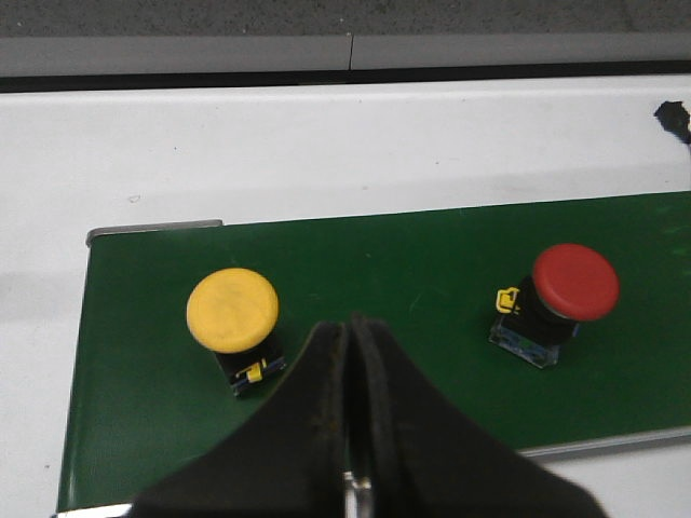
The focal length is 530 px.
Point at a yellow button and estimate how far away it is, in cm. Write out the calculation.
Position in the image: (233, 304)
Opposite edges: (187, 310), (278, 310)
Apparent size = 278 - 187 = 91 px
Actual size ≈ 4.0 cm
Depth = focal length · actual size / apparent size = 530 · 4.0 / 91 = 23.3 cm
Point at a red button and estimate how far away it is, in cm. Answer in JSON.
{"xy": [577, 281], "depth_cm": 25.7}
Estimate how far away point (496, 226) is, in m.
0.337
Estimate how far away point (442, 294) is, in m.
0.312
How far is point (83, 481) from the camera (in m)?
0.252
